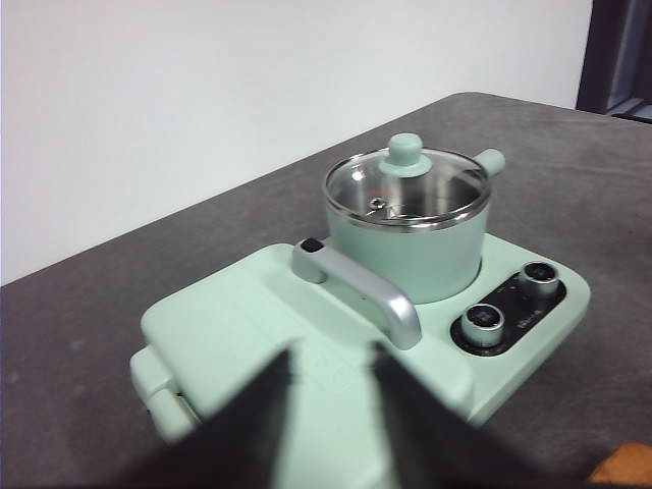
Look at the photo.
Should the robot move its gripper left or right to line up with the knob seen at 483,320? right
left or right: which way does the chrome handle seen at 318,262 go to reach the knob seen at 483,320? right
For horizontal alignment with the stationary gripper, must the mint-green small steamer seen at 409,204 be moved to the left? Yes
